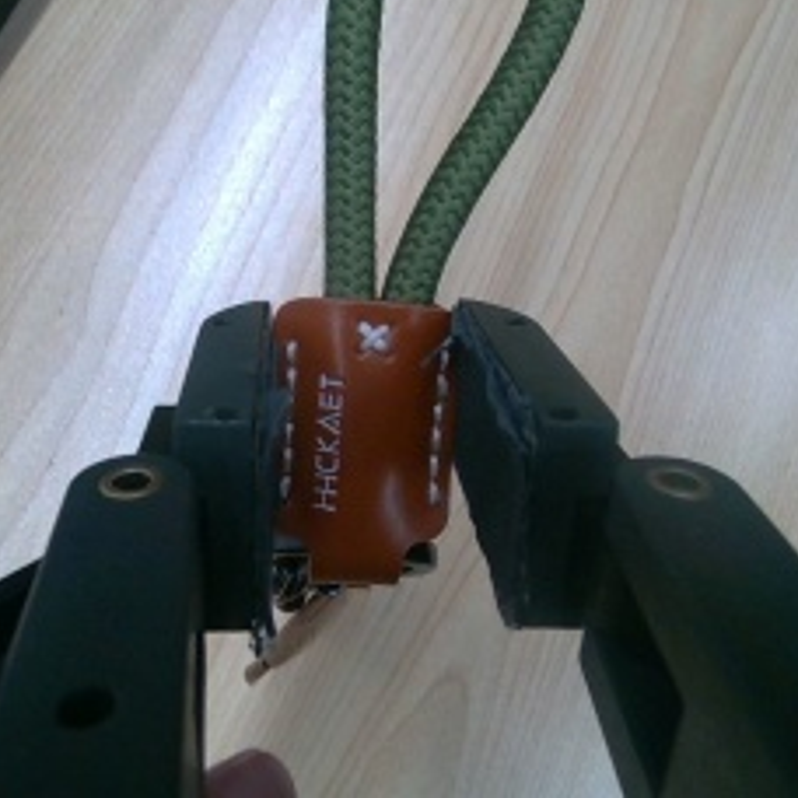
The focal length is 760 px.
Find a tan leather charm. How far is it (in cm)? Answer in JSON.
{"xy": [362, 351], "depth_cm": 9.8}
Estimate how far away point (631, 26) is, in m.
0.22
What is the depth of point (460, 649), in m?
0.19
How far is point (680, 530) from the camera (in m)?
0.07
